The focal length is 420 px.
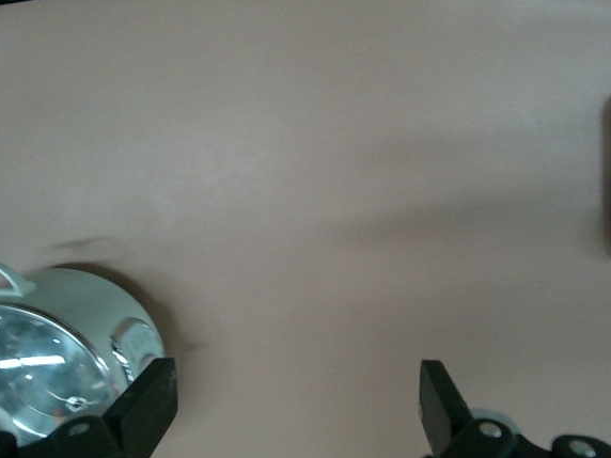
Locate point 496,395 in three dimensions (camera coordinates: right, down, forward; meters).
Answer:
(0.260, 0.228, 0.552)

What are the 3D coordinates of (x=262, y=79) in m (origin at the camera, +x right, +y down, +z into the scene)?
(-0.052, -0.181, 0.502)

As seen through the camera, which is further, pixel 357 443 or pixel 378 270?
pixel 357 443

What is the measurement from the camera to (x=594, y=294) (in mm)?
525

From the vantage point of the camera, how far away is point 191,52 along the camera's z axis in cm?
50.1

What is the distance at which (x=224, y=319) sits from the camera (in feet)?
1.807

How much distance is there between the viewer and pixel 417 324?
54.1cm

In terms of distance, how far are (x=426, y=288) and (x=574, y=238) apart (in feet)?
0.657

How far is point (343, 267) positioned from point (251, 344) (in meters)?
0.160

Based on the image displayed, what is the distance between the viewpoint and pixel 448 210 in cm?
51.7

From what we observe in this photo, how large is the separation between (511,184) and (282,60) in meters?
0.322

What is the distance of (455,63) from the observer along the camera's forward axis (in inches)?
19.28

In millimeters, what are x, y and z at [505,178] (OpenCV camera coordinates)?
(252, -63, 508)

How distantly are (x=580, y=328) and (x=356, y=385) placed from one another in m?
0.309

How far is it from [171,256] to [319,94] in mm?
278

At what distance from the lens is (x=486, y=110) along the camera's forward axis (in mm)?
496

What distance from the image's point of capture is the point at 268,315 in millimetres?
547

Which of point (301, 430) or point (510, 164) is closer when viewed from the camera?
point (510, 164)

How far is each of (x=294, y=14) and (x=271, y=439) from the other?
0.554 m

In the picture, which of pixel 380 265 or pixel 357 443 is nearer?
pixel 380 265

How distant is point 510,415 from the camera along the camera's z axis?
0.555 m
